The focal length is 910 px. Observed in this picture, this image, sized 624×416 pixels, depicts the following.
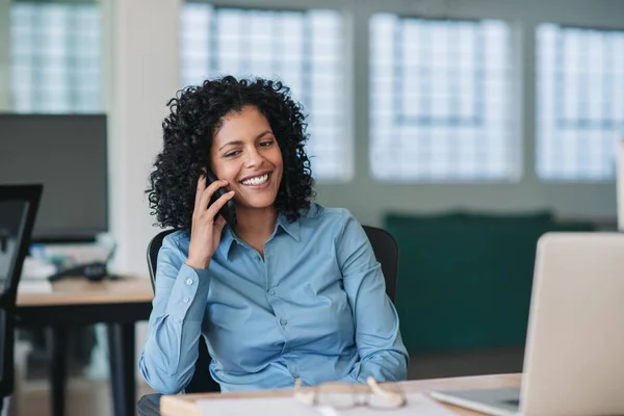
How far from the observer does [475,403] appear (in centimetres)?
128

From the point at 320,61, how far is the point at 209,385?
5.94m

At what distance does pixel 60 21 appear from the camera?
612 centimetres

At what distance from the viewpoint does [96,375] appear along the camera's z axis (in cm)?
487

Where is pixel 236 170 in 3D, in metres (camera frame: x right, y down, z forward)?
(-0.16, -0.08, 1.87)

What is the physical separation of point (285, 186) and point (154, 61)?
2.39 meters

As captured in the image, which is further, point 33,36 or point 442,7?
point 442,7

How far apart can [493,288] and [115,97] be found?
11.2 ft

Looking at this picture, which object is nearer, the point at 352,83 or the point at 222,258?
the point at 222,258

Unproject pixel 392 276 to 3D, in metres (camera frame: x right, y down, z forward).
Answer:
(0.18, 0.15, 2.04)

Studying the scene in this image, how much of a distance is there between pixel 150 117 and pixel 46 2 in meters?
2.42

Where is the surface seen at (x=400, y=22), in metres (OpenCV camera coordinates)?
(0.77, -1.60, 7.81)

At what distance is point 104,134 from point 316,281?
165 centimetres

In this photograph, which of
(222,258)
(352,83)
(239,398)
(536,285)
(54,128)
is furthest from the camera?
(352,83)

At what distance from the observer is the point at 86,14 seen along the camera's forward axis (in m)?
6.09

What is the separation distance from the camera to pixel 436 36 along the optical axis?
314 inches

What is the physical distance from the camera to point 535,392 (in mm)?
1110

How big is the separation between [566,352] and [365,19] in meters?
6.69

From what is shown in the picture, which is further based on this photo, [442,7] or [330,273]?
[442,7]

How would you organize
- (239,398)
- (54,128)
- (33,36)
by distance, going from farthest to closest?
1. (33,36)
2. (54,128)
3. (239,398)

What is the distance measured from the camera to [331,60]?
25.1 feet

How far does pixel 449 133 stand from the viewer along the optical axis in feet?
26.5

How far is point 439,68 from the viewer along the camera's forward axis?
8023mm
